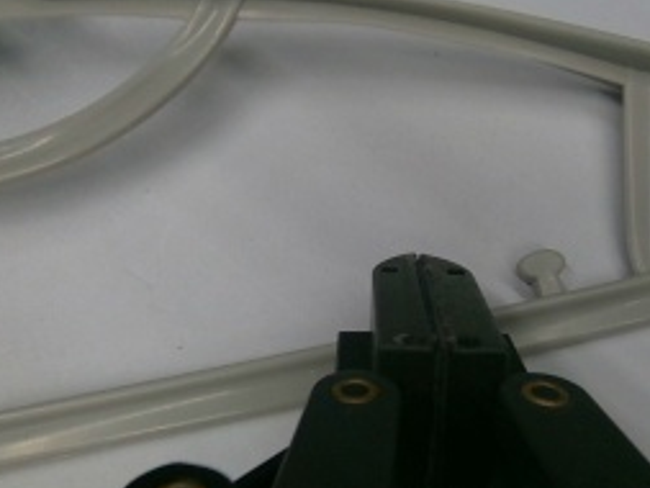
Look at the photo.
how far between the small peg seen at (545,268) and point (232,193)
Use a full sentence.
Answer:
Going straight from the small peg seen at (545,268) to point (232,193) covers 0.073 m.
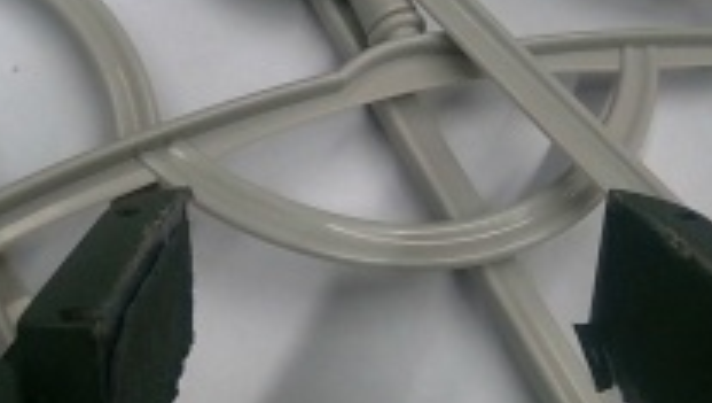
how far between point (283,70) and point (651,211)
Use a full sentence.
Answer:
Going straight from point (283,70) to point (651,211) covers 0.105 m.
